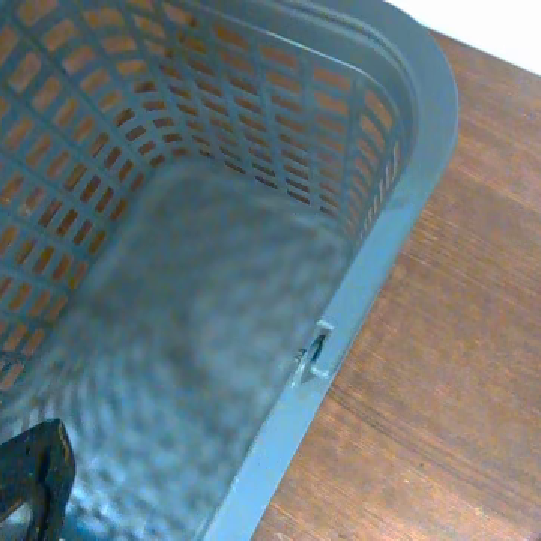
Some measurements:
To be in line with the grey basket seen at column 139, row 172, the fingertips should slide 175 mm left.
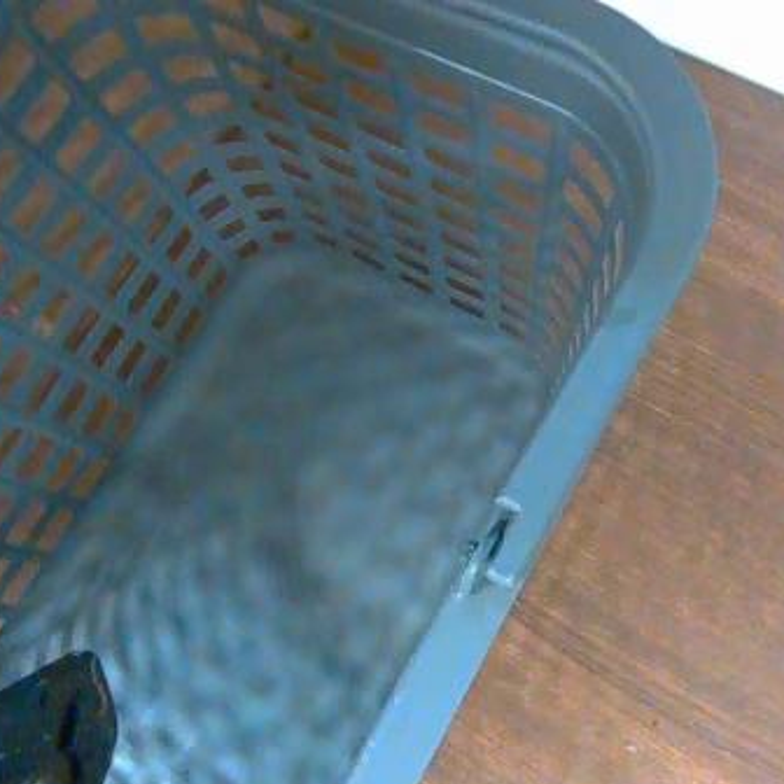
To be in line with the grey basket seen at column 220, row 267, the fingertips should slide 172 mm left.
